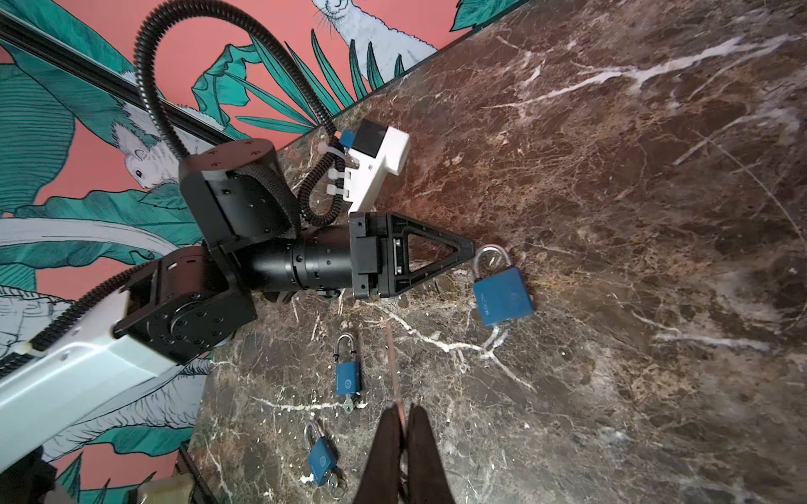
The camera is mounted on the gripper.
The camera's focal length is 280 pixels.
<question>In the picture, if the lock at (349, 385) slid a little to the right, would the sideways gap between the lock and the padlock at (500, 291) widen?
A. no
B. yes</question>
<answer>A</answer>
<question>If this photo were flipped left to right, would the padlock appear to the left or right of the lock?
A. left
B. right</question>
<answer>A</answer>
<question>With y measured downward from the top of the image, whose center has the lower y number, the padlock or the lock?
A. the lock
B. the padlock</question>
<answer>B</answer>
